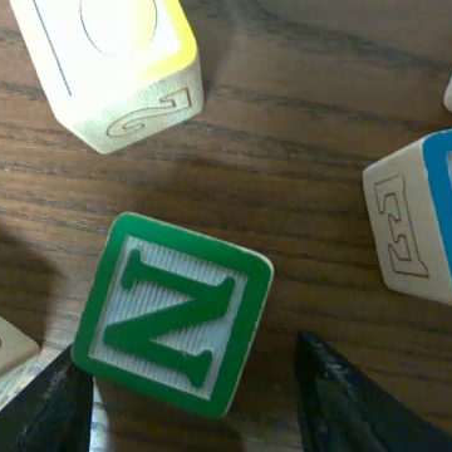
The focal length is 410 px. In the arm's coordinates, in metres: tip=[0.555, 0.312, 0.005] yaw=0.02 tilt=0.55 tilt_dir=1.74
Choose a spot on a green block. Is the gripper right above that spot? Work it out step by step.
Green block: at (182, 283)
Spot straight below the gripper: (182, 373)
Gap right in the picture ≈ 0.002 m
Gap up in the picture ≈ 0.022 m
Picture right, in the arm's axes = (cos(yaw), sin(yaw)) = (cos(0.02), sin(0.02)) = (1.000, 0.020)
Picture up, in the arm's axes = (-sin(yaw), cos(yaw)) = (-0.020, 1.000)
Move = gap right * picture right + gap up * picture up = 0.002 * (1.000, 0.020) + 0.022 * (-0.020, 1.000) = (0.002, 0.022) m
New position = tip + move = (0.555, 0.312) + (0.002, 0.022) = (0.557, 0.334) m
Distance to move = sqrt(0.002^2 + 0.022^2) = 0.022 m
Lined up (within 0.02 m)? 0.022 >= 0.02, so no
